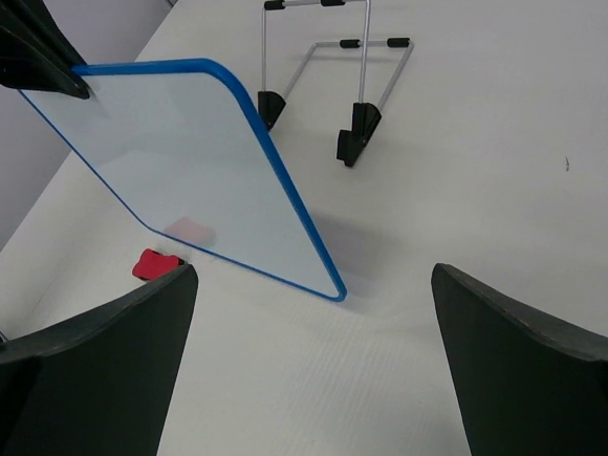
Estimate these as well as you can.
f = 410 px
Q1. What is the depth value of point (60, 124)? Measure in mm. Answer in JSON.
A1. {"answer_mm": 373}

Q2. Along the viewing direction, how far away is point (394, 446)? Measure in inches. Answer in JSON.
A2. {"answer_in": 12}

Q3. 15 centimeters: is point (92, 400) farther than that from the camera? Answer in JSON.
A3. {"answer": false}

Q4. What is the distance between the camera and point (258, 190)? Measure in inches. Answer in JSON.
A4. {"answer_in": 11}

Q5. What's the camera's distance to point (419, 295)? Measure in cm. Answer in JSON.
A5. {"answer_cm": 35}

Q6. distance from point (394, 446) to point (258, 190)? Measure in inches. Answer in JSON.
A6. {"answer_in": 8}

